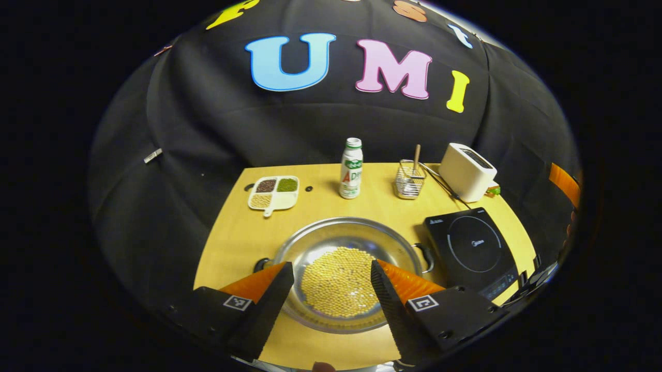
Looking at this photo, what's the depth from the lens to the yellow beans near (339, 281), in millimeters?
Its depth is about 298 mm.
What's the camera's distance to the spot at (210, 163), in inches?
Close to 23.3 in.
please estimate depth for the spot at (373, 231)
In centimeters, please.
Its depth is about 35.0 cm.
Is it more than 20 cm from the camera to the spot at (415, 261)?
yes
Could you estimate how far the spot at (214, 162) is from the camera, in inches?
I'd estimate 23.6 in.
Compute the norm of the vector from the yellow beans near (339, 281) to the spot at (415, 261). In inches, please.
Around 6.5 in.
